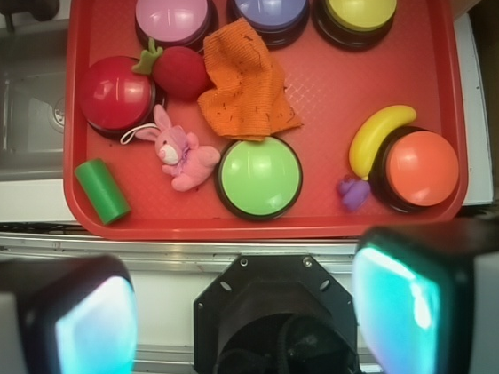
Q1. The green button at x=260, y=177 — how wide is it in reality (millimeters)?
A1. About 79 millimeters, judging by the image.

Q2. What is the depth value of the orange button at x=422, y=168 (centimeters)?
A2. It's 25.9 centimeters away.

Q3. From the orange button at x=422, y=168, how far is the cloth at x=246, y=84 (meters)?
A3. Roughly 0.175 meters in a straight line.

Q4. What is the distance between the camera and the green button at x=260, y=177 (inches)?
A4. That's 10.3 inches.

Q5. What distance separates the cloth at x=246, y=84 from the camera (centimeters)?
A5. It's about 25.4 centimeters away.

